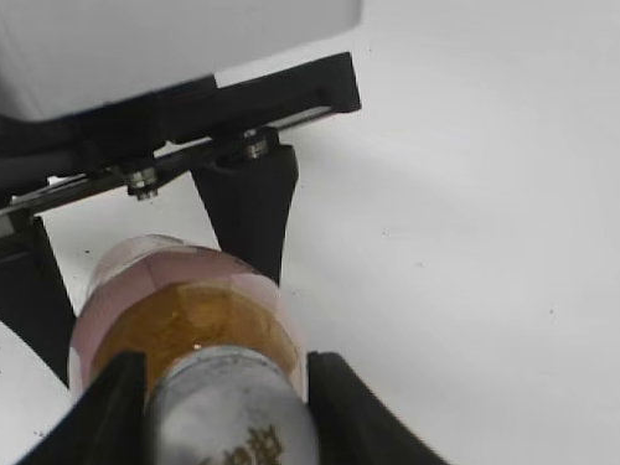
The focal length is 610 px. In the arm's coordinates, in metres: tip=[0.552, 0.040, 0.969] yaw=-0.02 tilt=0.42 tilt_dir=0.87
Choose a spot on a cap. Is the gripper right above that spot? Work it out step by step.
Cap: pixel (232, 461)
Going straight down, the gripper lands at: (229, 402)
Offset right in the picture ≈ -0.007 m
Offset up in the picture ≈ -0.001 m
Picture right, in the arm's axes = (cos(yaw), sin(yaw)) = (cos(-0.02), sin(-0.02)) = (1.000, -0.020)
Picture up, in the arm's axes = (-sin(yaw), cos(yaw)) = (0.020, 1.000)
Move = offset right × picture right + offset up × picture up = -0.007 × (1.000, -0.020) + (-0.001) × (0.020, 1.000) = (-0.007, -0.001) m
Goal = tip + move = (0.552, 0.040) + (-0.007, -0.001) = (0.545, 0.039) m
Length of the move = √((-0.007)² + (-0.001)²) = 0.007 m
Lined up (within 0.02 m)? 0.007 < 0.02, so yes
